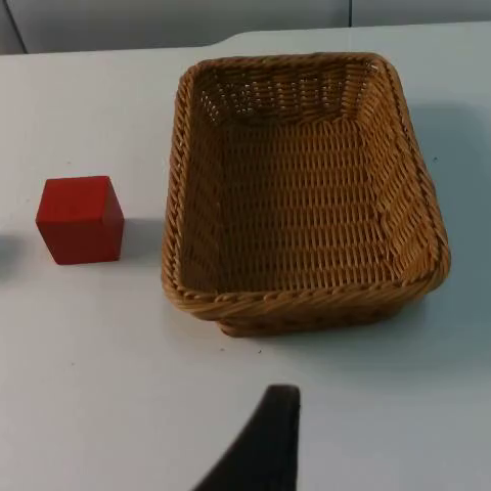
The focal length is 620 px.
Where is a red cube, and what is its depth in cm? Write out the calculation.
Location: (80, 218)
Endpoints: (36, 223), (123, 218)
Span in pixels = √((123 − 36)² + (223 − 218)²) = 87 px
Physical span ≈ 7.1 cm
Depth = focal length × physical span ÷ span in pixels = 620 × 7.1 ÷ 87 = 50.6 cm
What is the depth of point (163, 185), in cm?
57.2
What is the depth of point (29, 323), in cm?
47.3
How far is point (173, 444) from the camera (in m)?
0.409
